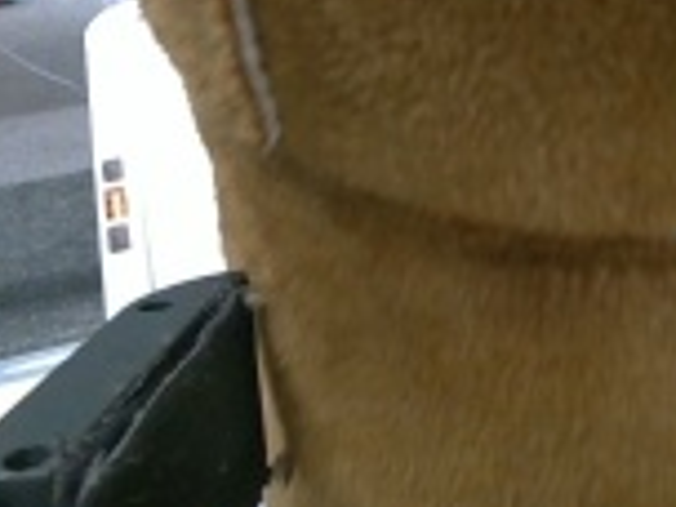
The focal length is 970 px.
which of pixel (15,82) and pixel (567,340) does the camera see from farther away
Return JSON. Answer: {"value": "pixel (15,82)"}
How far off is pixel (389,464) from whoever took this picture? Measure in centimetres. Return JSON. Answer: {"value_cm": 7.5}
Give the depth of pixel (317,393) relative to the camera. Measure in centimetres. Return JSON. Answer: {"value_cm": 7.8}
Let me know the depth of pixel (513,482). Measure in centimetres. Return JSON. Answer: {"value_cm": 6.8}
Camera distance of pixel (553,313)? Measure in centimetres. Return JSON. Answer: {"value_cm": 6.0}
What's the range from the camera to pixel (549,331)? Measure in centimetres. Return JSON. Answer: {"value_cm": 6.1}
